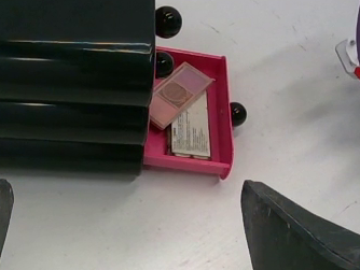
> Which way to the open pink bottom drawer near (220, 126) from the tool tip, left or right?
Right.
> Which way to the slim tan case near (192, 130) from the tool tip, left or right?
Right.
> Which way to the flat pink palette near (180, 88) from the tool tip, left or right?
Right.
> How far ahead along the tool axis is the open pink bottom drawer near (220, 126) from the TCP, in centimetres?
25.1 cm.
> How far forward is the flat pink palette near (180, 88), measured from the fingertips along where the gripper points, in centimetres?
30.0 cm.
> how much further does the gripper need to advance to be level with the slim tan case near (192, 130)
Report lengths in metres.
0.245 m.
